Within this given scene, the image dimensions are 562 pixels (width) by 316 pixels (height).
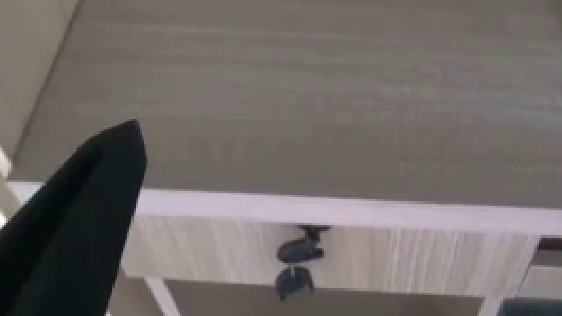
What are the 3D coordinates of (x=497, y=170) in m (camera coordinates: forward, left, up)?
(0.391, -0.126, -0.008)

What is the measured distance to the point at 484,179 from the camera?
0.389 m

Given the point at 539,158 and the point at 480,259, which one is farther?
the point at 480,259

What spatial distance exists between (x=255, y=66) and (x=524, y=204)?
18.9cm

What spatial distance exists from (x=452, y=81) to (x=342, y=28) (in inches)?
3.32

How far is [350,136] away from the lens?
41.4cm

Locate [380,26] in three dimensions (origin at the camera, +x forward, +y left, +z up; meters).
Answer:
(0.468, -0.069, 0.088)

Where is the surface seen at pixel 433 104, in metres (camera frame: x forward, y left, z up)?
(0.424, -0.096, 0.032)

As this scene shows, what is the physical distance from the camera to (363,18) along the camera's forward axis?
47.3 centimetres

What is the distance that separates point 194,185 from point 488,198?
166mm

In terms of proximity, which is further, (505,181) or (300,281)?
(300,281)

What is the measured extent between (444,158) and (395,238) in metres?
0.070

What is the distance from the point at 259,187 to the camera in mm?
396

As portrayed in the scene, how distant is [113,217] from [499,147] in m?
0.325

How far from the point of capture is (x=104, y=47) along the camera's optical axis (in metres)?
0.469

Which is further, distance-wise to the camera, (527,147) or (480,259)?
(480,259)

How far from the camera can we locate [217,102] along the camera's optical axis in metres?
0.436

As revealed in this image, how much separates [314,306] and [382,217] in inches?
23.33

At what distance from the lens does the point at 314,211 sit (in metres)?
0.395

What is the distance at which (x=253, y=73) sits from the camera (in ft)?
1.473

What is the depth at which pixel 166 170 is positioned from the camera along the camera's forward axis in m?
0.408
